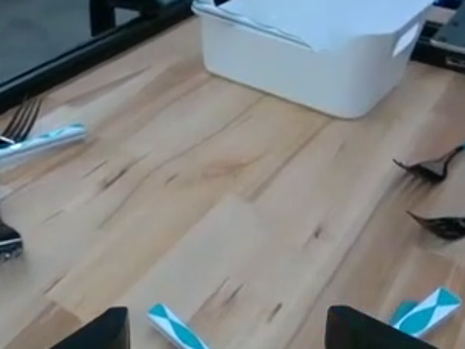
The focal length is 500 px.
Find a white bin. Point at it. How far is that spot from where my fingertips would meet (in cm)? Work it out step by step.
Where the fingertips would meet: pixel (229, 330), depth ≈ 11.0 cm
White bin: pixel (303, 63), depth ≈ 43.9 cm
Ahead = object depth − fingertip depth = 43.9 − 11.0 = 32.9 cm
Right of the fingertips ≈ 9.6 cm
Down from the fingertips ≈ -17.9 cm
Distance = √(ahead² + right² + down²) = √(32.9² + 9.6² + (-17.9)²) = 38.7 cm
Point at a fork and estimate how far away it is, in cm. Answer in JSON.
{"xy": [0, 239], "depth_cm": 33.0}
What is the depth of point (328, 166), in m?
0.400
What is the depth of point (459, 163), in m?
0.405
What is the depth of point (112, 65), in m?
0.525
